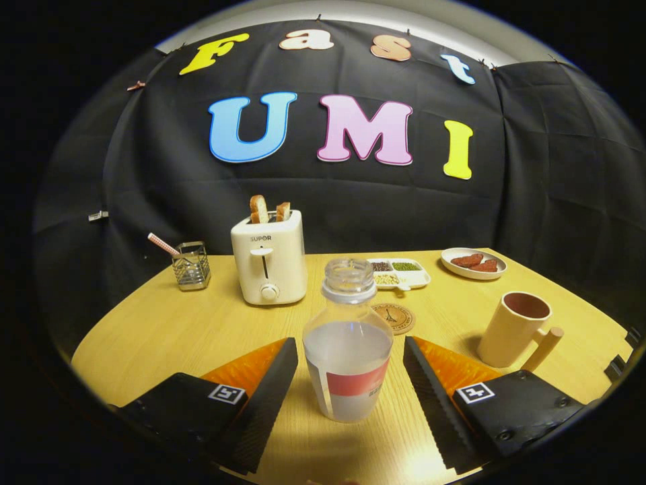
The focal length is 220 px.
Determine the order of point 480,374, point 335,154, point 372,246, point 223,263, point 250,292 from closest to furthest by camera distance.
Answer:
point 480,374 → point 250,292 → point 223,263 → point 335,154 → point 372,246

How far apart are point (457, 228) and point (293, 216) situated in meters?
0.75

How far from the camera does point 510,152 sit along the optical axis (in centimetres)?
73.9

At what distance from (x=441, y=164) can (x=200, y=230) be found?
93.5 cm

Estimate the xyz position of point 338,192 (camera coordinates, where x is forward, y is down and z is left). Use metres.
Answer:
(0.711, -0.188, -0.047)

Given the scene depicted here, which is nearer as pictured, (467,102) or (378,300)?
(378,300)

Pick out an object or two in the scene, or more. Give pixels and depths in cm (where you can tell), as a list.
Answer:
- uncapped clear bottle [348, 343]
- beige cup [515, 328]: 16.2 cm
- round cork coaster [395, 316]: 32.7 cm
- white toaster [269, 263]: 35.5 cm
- plate [474, 263]: 51.9 cm
- wooden table [188, 330]: 28.9 cm

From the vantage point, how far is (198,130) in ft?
1.89

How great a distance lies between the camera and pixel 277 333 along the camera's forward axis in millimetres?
298

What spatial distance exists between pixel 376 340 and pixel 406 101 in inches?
36.28

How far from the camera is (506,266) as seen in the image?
0.44 metres

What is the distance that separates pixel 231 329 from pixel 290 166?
0.56m

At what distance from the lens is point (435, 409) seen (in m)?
0.06

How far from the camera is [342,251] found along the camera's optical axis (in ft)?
2.52

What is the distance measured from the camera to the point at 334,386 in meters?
0.12

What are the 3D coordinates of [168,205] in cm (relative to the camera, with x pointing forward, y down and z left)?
(62.7, -15.2, 55.1)

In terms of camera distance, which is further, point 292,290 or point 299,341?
point 292,290

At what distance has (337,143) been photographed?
2.174 ft
